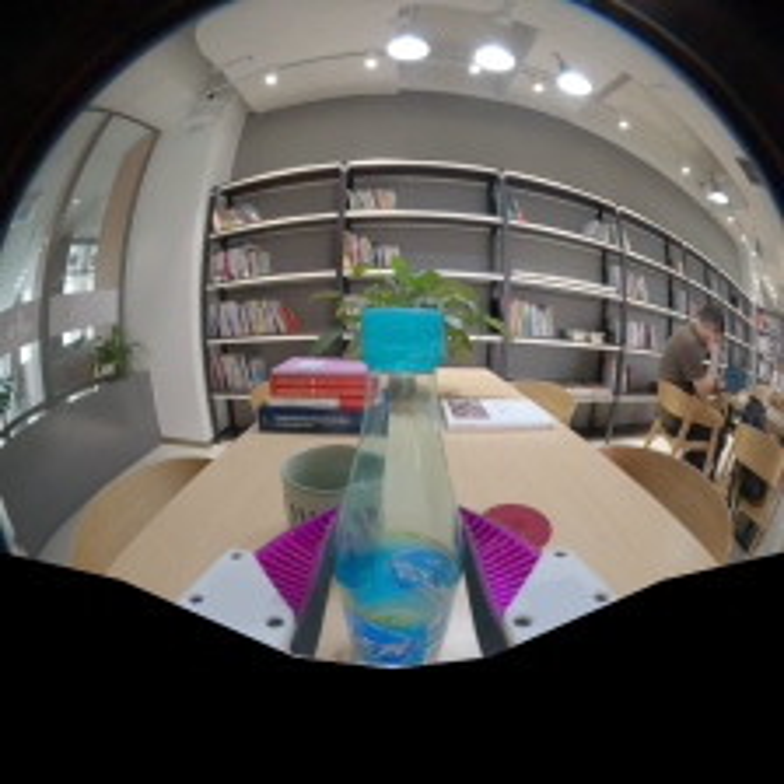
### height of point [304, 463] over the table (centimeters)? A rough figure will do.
8 cm.

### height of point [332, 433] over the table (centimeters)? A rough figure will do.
0 cm.

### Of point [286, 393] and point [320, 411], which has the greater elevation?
Point [286, 393].

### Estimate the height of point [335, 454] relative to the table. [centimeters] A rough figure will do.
8 cm.

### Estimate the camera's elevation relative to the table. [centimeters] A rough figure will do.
23 cm.

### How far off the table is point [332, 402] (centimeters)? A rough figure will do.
6 cm.

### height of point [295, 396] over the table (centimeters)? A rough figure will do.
7 cm.

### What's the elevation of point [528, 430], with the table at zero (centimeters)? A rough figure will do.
0 cm.

